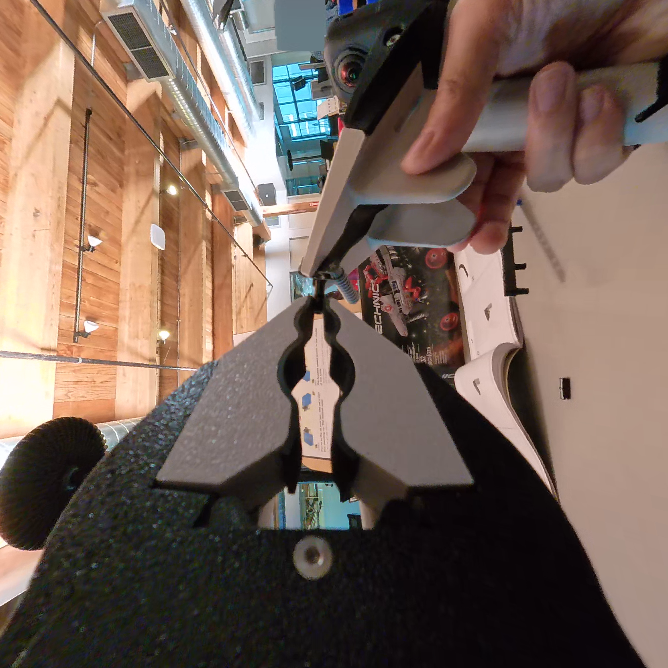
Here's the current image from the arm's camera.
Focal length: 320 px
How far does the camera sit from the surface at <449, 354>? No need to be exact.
19 inches
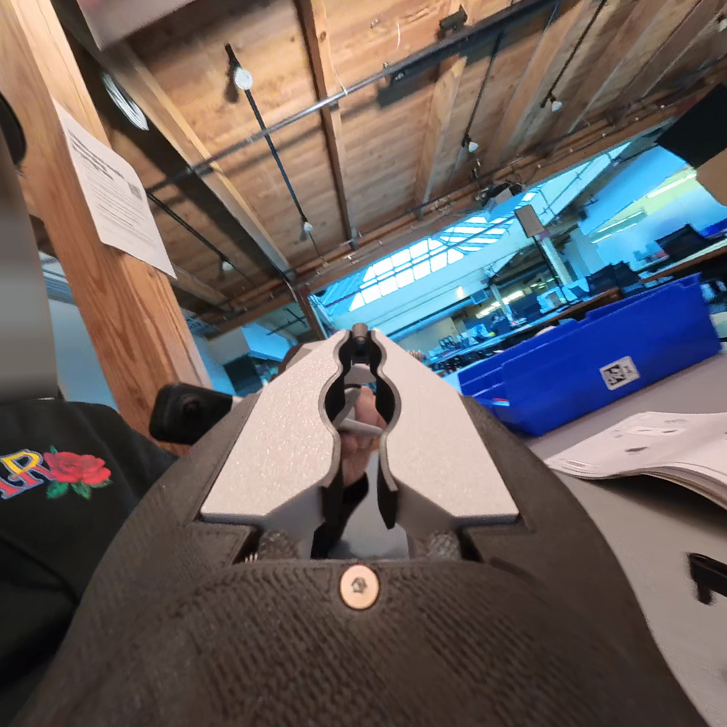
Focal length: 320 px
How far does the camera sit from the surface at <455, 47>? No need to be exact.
100 inches
